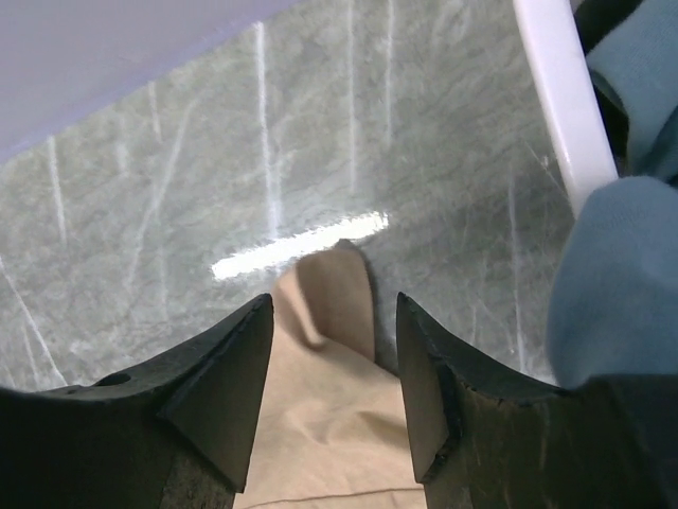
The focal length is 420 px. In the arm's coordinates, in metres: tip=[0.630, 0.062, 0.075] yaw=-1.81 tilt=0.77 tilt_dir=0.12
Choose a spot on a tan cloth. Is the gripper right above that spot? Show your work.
Tan cloth: at (331, 444)
Going straight down, the gripper lands at: (373, 273)
Error right in the picture ≈ -0.022 m
Error up in the picture ≈ -0.092 m
Picture right, in the arm's axes = (cos(yaw), sin(yaw)) = (cos(-1.81), sin(-1.81)) = (-0.237, -0.972)
Picture up, in the arm's axes = (-sin(yaw), cos(yaw)) = (0.972, -0.237)
Move = error right × picture right + error up × picture up = -0.022 × (-0.237, -0.972) + (-0.092) × (0.972, -0.237) = (-0.084, 0.043) m
Target = tip + move = (0.630, 0.062) + (-0.084, 0.043) = (0.546, 0.105) m
Distance to move = √((-0.084)² + 0.043²) = 0.094 m
Lined up (within 0.02 m)? 0.094 ≥ 0.02, so no
